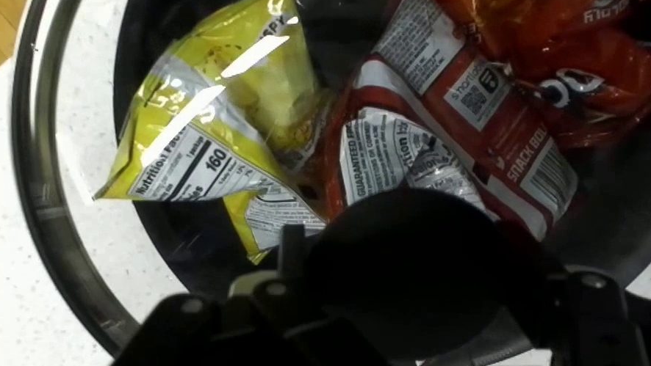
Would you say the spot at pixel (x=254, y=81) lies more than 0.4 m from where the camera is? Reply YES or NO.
NO.
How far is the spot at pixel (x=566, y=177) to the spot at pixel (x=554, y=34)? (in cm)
6.9 cm
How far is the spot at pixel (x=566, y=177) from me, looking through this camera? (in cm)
Maybe 26.6 cm.
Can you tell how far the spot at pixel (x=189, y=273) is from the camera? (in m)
It's about 0.271 m away.
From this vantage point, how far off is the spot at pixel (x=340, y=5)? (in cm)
Estimated at 27.8 cm.
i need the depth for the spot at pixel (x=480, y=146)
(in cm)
Estimated at 24.6 cm.
